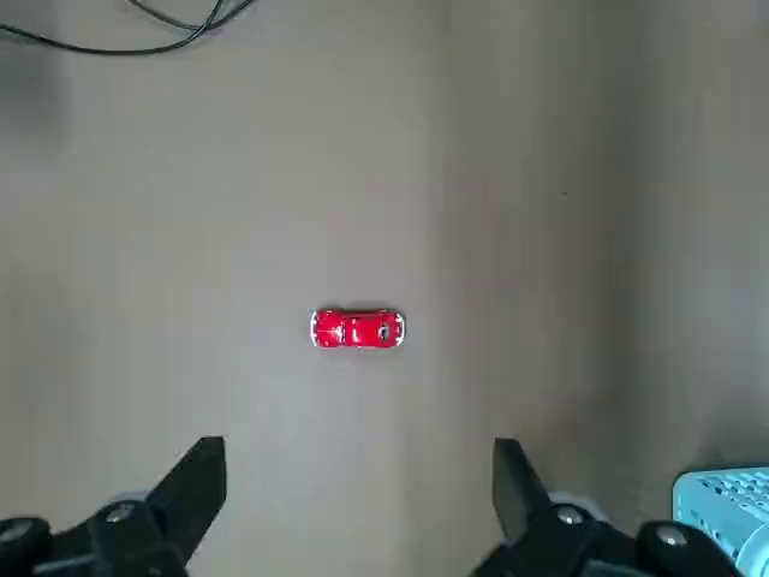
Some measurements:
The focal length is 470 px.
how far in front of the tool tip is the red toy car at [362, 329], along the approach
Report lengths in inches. 16.5 inches
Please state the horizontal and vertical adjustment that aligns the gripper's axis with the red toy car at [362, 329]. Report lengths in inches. left by 1.1 inches, then down by 1.8 inches
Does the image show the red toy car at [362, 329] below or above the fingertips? above
